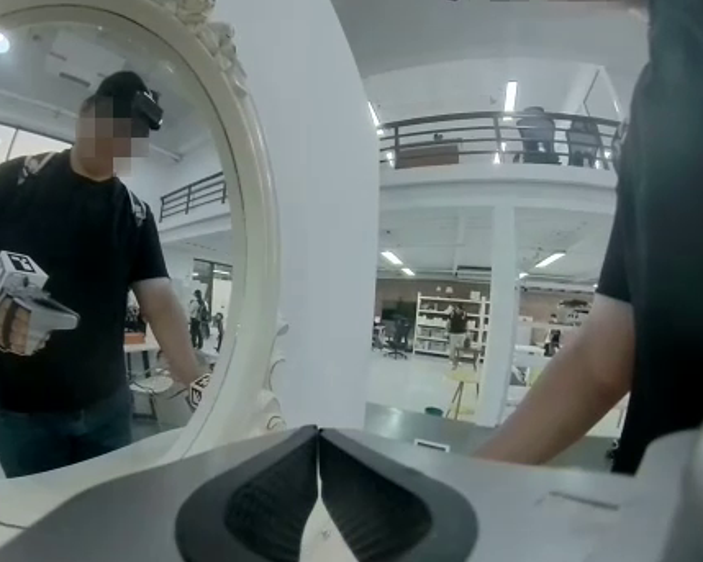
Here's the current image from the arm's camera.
Prompt: Not the pixel distance, the real one: how far is the spot at 408,425 from the spot at 246,361?
1: 2.75 m
2: 5.88 m
Response: 1: 2.75 m

Prompt: Which would the camera see as farther away: the spot at 508,331 or the spot at 246,361?
1: the spot at 246,361
2: the spot at 508,331
Response: 2: the spot at 508,331

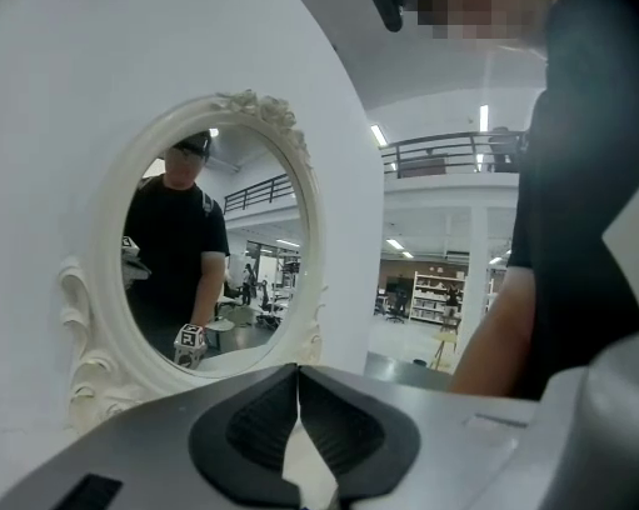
Prompt: Not the pixel distance, the real one: how far is the spot at 275,116 from the spot at 438,185?
1: 1.87 m
2: 3.88 m
3: 2.70 m
4: 5.58 m
Response: 3: 2.70 m

Prompt: Which would the camera see as farther away: the spot at 328,139 or the spot at 438,185?
1: the spot at 328,139
2: the spot at 438,185
Response: 2: the spot at 438,185

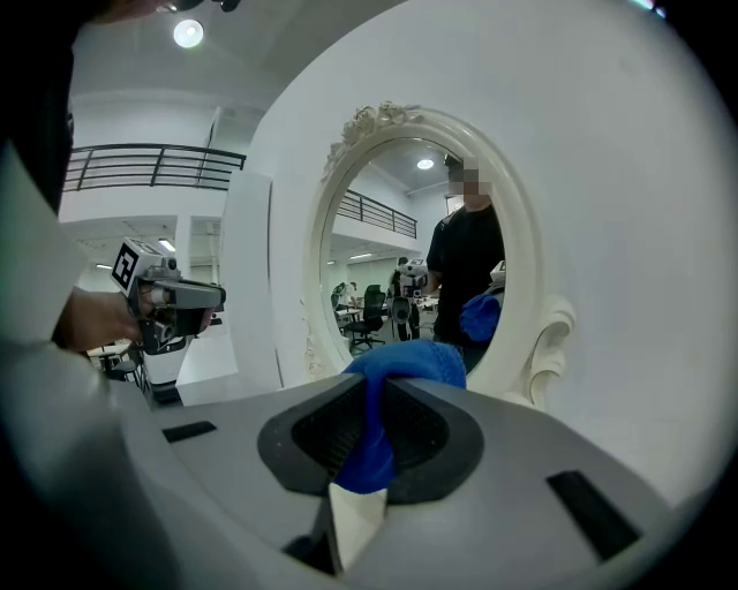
Prompt: Not the pixel distance, the real one: how far is the spot at 240,274 from the spot at 242,287?
1: 0.02 m
2: 0.03 m
3: 0.07 m
Response: 3: 0.07 m

Prompt: Which would the camera see as farther away: the spot at 330,165 or the spot at 240,274?
1: the spot at 330,165
2: the spot at 240,274
Response: 2: the spot at 240,274

